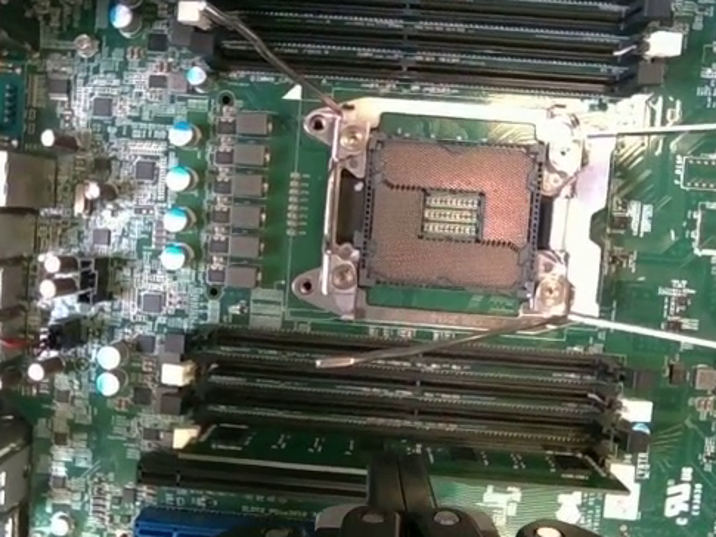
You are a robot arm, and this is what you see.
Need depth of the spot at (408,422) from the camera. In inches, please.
8.1 inches
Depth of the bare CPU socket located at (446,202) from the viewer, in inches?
7.9 inches
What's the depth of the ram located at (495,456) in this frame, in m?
0.195 meters
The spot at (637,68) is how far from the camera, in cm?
18.1 centimeters
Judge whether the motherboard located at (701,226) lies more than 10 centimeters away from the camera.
Yes
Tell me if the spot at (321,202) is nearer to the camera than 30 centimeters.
Yes
